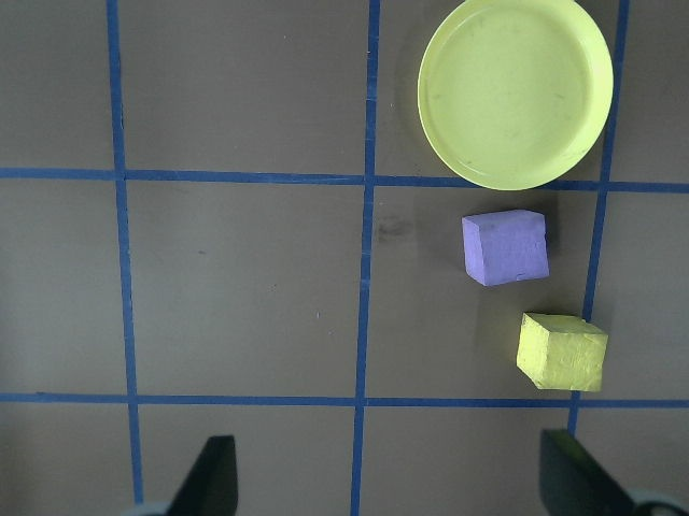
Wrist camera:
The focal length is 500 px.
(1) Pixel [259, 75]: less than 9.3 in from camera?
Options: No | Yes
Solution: No
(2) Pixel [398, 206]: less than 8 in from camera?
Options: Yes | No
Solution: No
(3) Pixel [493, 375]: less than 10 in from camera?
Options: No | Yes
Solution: No
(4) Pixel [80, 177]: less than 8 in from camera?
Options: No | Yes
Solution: No
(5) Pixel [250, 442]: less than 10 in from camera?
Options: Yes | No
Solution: No
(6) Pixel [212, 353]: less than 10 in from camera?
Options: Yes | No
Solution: No
